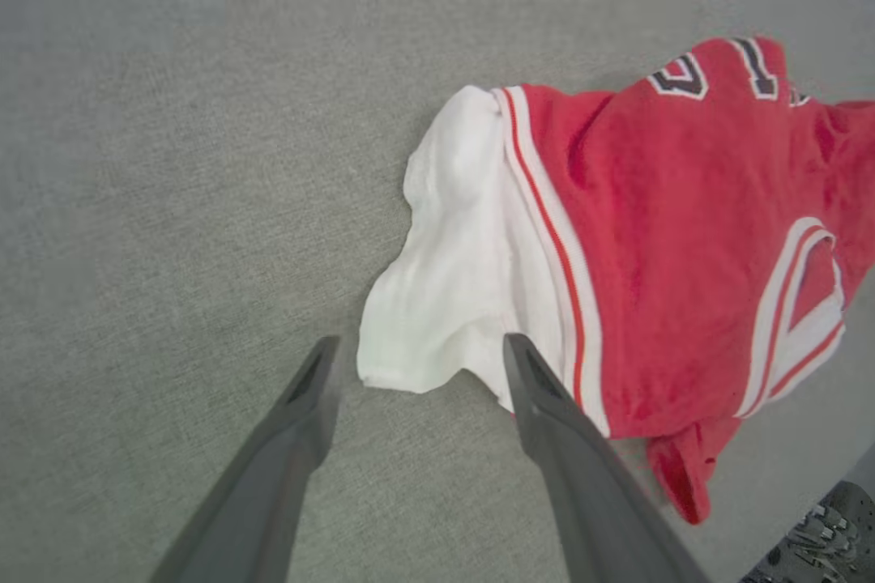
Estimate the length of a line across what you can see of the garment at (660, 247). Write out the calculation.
True size: about 22.1 cm
Endpoints: (419, 145), (845, 326)
Size in pixels = sqrt((845 - 419)^2 + (326 - 145)^2) = 463 px
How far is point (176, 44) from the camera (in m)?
0.176
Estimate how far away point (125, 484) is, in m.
0.137
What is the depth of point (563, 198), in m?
0.168
